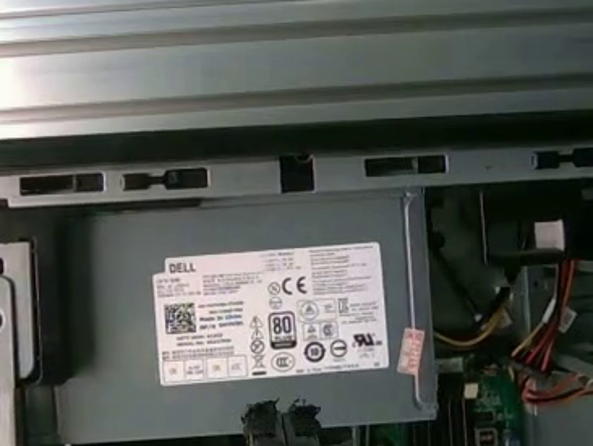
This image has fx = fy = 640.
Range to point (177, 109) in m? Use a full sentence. By my estimate, point (177, 109) is 0.368 m from the camera.
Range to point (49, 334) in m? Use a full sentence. By my estimate, point (49, 334) is 0.200 m from the camera.
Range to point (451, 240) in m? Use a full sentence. By my estimate, point (451, 240) is 0.378 m from the camera.
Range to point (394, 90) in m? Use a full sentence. By my estimate, point (394, 90) is 0.382 m from the camera.
